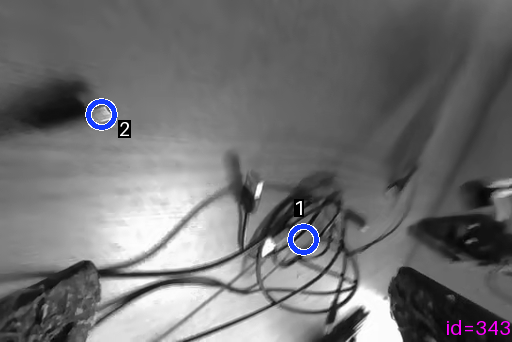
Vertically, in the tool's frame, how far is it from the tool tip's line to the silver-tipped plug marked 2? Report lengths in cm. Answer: 3.9 centimetres up
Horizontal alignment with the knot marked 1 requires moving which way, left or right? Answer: right
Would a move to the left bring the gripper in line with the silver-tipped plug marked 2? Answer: yes
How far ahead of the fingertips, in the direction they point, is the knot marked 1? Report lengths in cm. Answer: approximately 17.4 centimetres
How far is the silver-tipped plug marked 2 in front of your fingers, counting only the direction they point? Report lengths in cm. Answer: approximately 4.8 centimetres
